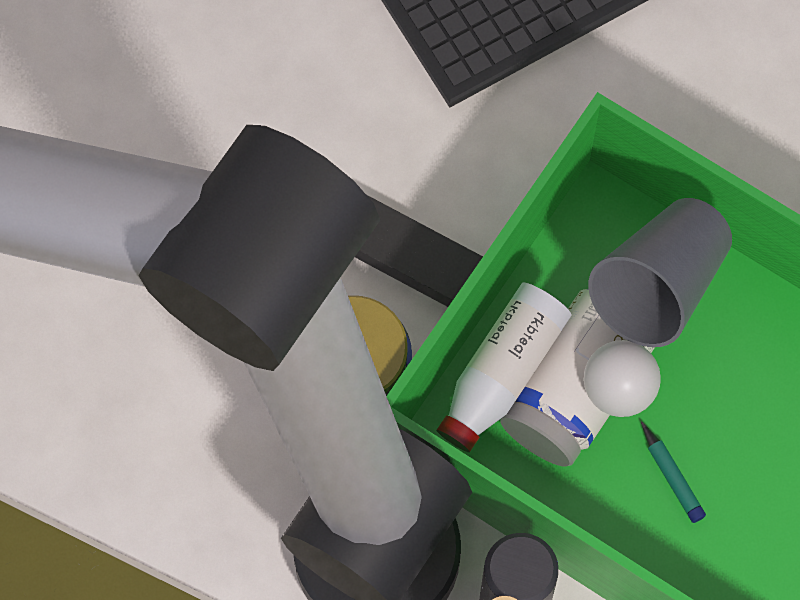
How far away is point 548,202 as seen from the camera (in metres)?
2.181

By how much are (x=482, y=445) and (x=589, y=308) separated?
0.448ft

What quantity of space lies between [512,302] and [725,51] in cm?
31.4

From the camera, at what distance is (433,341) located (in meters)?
2.077

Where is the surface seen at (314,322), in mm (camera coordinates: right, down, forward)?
(-50, 13, 1641)

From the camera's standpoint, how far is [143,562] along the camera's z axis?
7.043ft

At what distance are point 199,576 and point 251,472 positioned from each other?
0.295ft

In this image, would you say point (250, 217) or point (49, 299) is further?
point (49, 299)

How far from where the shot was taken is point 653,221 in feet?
6.868

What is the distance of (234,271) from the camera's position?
1559 millimetres

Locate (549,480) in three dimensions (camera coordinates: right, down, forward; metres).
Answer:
(0.114, 0.138, 2.165)

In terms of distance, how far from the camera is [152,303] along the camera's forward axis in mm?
2212

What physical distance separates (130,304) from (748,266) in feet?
1.590

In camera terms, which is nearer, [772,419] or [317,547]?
[317,547]

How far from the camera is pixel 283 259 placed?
1.568 metres

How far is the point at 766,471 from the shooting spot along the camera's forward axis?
7.113ft
